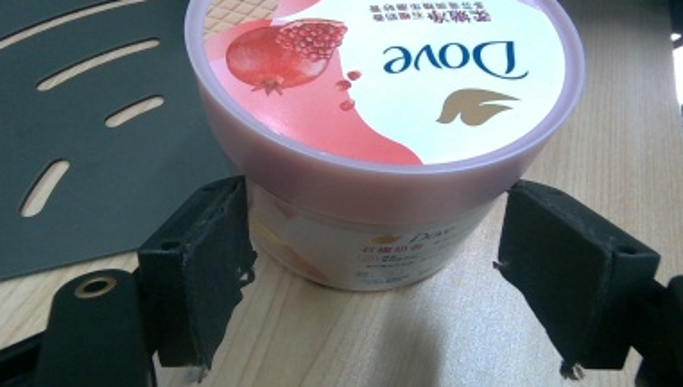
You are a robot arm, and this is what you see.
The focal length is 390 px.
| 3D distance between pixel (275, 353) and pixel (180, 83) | 5.0 inches. |
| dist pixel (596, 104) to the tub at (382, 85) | 6.3 inches. |
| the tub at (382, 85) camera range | 3.0 inches. |
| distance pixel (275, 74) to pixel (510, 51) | 2.2 inches. |
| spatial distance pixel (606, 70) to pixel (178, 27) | 8.8 inches. |
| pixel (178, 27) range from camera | 7.8 inches. |
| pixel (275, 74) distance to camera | 3.0 inches. |
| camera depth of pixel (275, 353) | 4.7 inches. |
